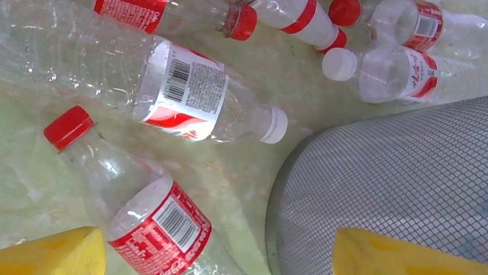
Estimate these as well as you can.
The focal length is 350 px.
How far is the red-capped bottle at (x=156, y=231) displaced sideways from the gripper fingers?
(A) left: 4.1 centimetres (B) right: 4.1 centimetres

(A)

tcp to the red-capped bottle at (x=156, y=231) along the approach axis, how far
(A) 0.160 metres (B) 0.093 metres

(B)

